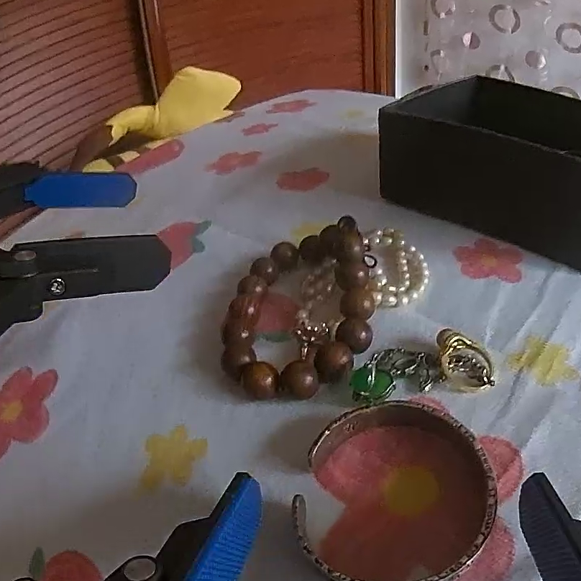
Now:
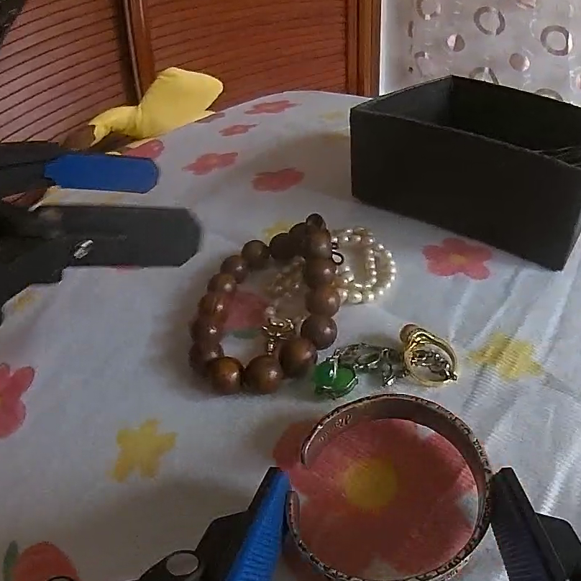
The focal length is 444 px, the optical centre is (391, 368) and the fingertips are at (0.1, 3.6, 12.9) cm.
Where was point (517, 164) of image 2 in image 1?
[547, 166]
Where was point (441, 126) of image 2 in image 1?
[470, 127]
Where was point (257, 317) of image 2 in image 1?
[290, 320]
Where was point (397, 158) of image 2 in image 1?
[425, 159]
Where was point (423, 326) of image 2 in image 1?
[459, 330]
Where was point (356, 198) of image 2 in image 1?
[384, 199]
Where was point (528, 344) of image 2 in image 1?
[563, 348]
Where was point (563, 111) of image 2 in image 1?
out of view
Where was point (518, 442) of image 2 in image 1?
[556, 447]
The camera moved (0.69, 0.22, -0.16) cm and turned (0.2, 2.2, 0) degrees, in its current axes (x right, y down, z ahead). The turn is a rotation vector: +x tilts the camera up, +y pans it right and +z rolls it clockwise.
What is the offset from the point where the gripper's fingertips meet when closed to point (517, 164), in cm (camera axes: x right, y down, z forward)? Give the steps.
Same point in image 1: (547, 166)
Lens distortion: too large to triangulate
Depth ≈ 17.8 cm
Right of the camera ≈ 5.6 cm
Down from the camera ≈ -9.2 cm
Offset = (right, down, depth) - fingertips = (5.6, -9.2, 17.8) - (0.1, 3.6, 12.9) = (5.5, -12.8, 4.9) cm
Is that point where the fingertips would close? no
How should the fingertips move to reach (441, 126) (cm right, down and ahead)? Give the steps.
Same point in image 1: (470, 127)
Lens distortion: too large to triangulate
Depth ≈ 18.5 cm
Right of the camera ≈ 2.3 cm
Down from the camera ≈ -11.3 cm
Offset = (right, down, depth) - fingertips = (2.3, -11.3, 18.5) - (0.1, 3.6, 12.9) = (2.2, -14.9, 5.6) cm
Is that point where the fingertips would close? no
